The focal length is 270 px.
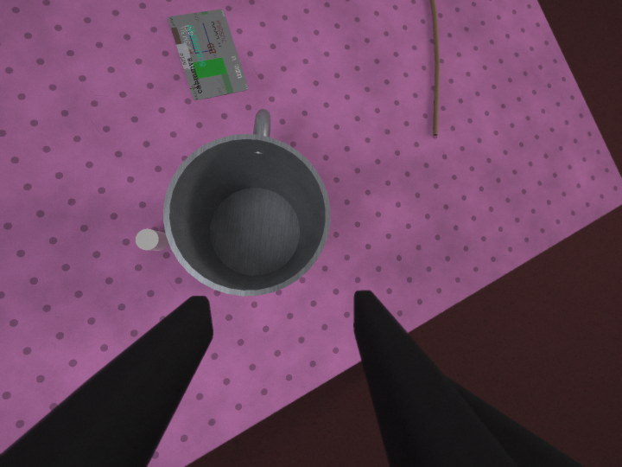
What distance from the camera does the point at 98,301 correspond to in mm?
234

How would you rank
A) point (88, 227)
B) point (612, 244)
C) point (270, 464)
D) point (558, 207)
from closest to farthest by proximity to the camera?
point (88, 227)
point (558, 207)
point (270, 464)
point (612, 244)

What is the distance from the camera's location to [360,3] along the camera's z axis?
0.988ft

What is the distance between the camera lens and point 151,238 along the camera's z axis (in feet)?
0.73

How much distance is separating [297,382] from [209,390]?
0.08 meters

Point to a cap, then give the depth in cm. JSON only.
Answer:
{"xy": [151, 239], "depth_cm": 22.2}

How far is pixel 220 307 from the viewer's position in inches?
9.86

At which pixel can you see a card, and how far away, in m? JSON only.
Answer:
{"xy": [208, 54], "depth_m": 0.267}

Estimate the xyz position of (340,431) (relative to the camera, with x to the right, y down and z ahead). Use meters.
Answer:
(0.098, 0.649, 0.897)

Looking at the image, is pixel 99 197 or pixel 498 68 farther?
pixel 498 68

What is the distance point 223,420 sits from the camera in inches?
9.57

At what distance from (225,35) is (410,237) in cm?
27.8

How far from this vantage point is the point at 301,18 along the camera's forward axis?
0.943 feet

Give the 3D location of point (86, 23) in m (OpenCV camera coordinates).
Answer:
(-0.206, -0.192, 0.250)

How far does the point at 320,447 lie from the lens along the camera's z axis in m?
0.88

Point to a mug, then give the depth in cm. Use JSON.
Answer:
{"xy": [247, 213], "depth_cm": 25.8}

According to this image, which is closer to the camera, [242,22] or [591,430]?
[242,22]

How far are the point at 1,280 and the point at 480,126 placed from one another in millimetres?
486

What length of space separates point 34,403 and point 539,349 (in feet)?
4.64

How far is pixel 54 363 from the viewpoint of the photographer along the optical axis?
225mm
